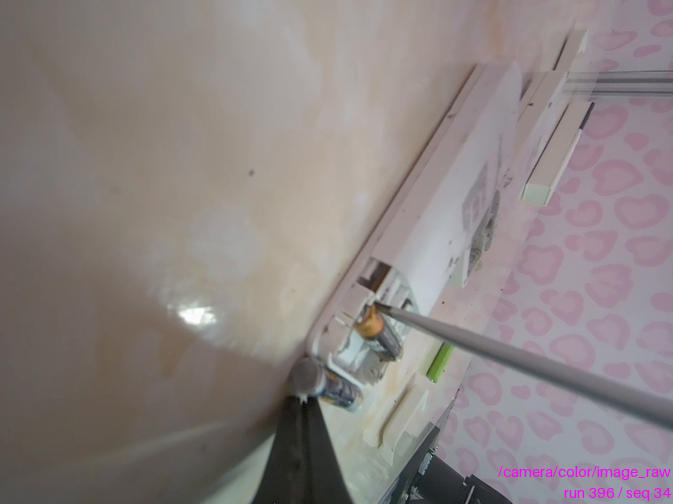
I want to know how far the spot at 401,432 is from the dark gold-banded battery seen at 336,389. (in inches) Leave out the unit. 6.5
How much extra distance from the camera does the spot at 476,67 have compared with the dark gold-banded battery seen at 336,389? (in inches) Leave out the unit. 1.2
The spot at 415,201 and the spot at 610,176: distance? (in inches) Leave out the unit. 32.6
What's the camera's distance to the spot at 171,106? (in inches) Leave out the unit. 1.5
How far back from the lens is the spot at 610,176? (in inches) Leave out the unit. 27.4
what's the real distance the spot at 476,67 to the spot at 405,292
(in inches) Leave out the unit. 3.5
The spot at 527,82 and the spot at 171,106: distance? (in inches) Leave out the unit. 9.2
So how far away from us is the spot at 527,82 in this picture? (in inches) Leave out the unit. 7.9
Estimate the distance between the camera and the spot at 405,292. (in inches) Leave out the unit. 4.0
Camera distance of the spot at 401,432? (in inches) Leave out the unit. 8.8
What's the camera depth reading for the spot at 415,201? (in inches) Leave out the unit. 3.8
